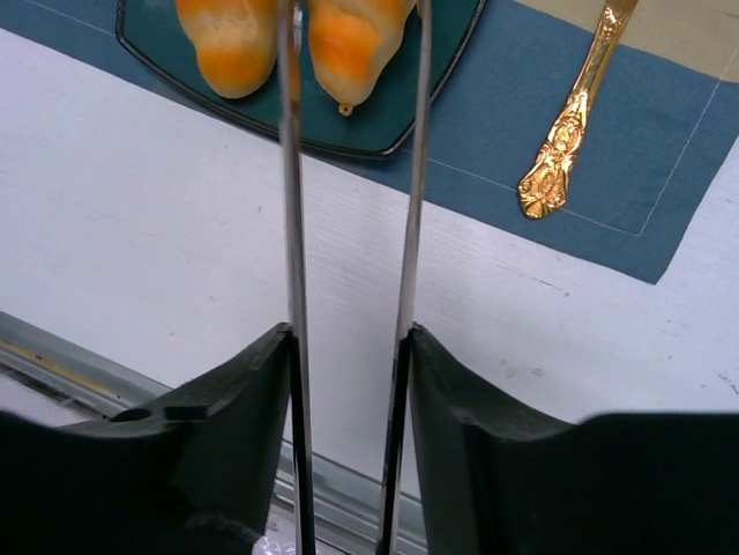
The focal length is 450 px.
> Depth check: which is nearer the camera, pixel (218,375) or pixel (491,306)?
pixel (218,375)
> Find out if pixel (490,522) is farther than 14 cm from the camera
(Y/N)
N.
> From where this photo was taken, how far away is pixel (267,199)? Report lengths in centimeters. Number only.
27.0
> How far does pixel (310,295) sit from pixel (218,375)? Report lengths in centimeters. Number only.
17.8
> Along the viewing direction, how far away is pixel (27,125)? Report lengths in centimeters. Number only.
28.7
